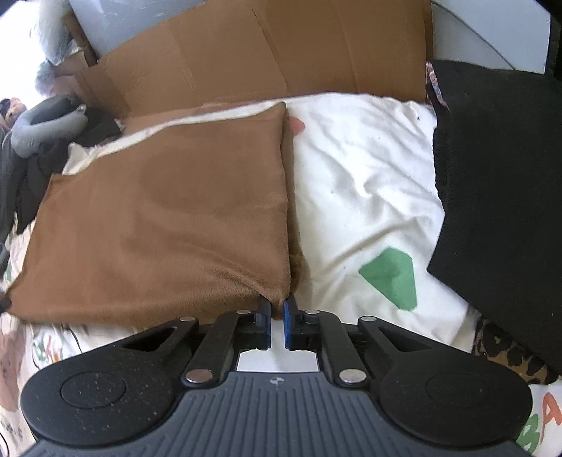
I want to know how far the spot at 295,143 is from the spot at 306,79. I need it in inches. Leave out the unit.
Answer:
6
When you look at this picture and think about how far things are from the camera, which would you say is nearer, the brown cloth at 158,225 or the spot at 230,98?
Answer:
brown cloth at 158,225
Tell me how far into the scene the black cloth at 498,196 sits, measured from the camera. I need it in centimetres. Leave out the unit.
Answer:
12
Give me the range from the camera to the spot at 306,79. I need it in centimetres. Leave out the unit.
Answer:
37
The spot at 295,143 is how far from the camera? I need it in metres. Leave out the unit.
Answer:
0.32
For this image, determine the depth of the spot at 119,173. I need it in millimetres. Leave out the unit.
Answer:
393
